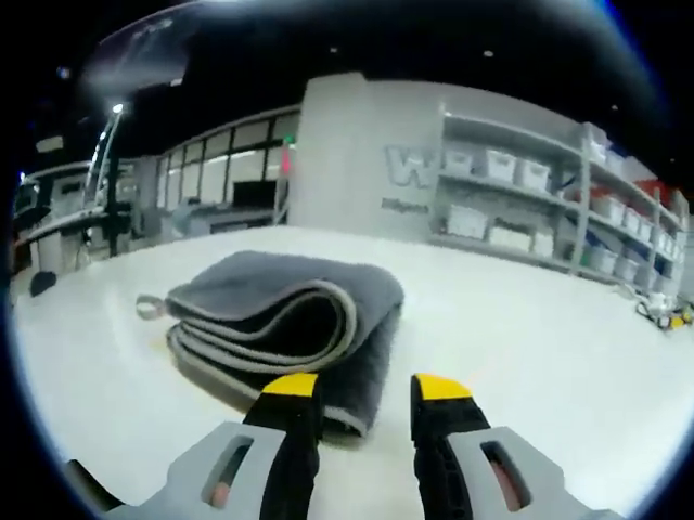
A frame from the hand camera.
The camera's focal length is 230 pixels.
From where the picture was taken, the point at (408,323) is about 0.25 metres away.
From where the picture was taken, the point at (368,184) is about 2.51 metres away.
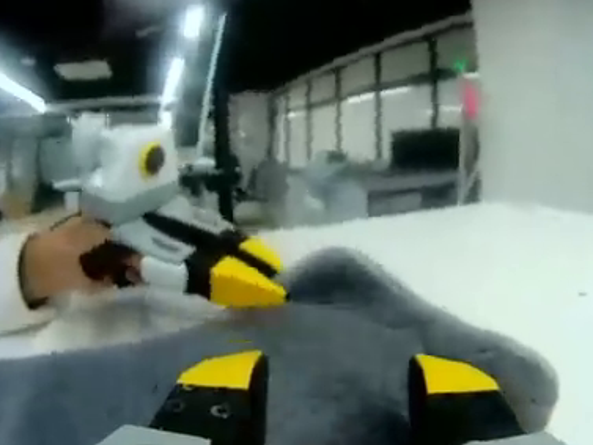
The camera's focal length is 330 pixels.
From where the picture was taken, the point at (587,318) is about 0.20 metres away.
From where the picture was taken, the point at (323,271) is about 0.21 metres away.
